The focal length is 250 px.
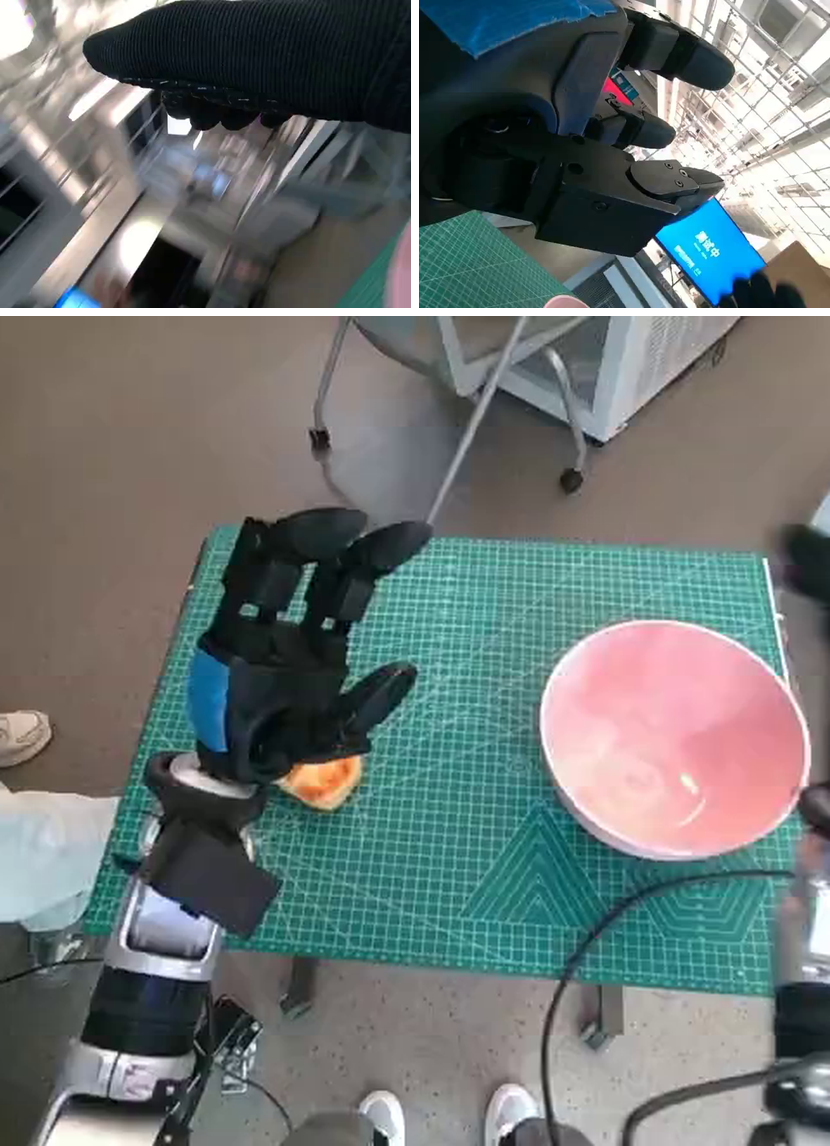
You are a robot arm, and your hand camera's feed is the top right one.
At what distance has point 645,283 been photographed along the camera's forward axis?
3.211 ft

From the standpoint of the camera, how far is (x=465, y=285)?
314 millimetres

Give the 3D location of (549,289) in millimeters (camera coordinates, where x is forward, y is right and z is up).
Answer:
(474, -140, -254)

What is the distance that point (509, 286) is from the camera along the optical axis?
381mm

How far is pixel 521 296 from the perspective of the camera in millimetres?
392

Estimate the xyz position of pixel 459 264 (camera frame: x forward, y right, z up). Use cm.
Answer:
(32.5, -21.5, -14.2)

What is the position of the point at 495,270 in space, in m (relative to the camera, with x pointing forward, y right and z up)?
(0.378, -0.194, -0.174)

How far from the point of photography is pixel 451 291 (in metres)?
0.292

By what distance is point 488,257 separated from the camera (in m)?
0.383

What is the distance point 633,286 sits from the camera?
991mm

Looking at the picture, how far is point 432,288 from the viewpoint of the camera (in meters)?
0.273

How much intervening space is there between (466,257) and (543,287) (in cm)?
16.8

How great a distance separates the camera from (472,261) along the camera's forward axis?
0.347m
